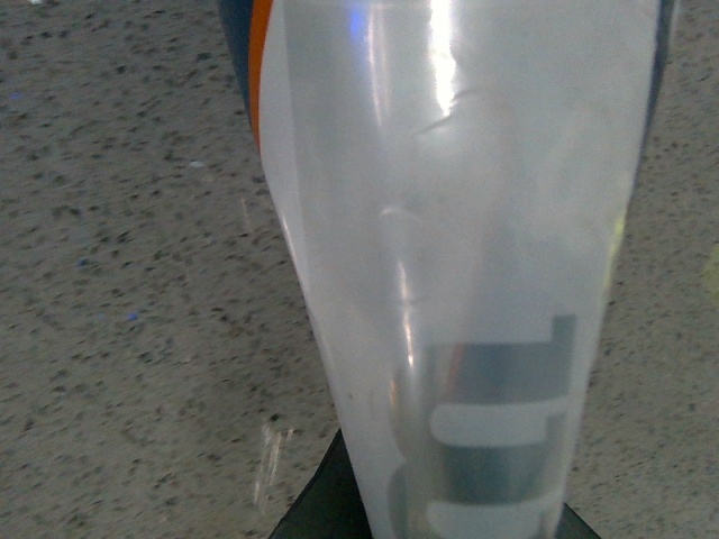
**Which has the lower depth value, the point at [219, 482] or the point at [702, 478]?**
Closer: the point at [219, 482]

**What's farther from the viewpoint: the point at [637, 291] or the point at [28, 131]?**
The farther one is the point at [637, 291].

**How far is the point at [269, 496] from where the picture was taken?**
It's roughly 142 mm from the lens.

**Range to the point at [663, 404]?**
Roughly 191 mm.

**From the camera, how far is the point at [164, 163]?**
I'd say 120 mm.

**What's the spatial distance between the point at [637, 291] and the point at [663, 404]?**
Best guess: 54 mm.

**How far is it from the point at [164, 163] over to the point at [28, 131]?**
~32 mm

